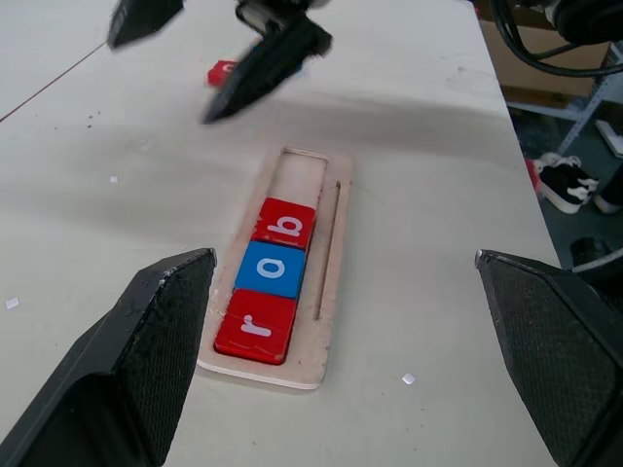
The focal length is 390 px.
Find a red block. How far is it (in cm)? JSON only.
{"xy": [256, 326], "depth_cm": 17.5}
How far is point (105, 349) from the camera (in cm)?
6.0
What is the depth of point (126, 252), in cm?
20.9
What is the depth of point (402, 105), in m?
0.342
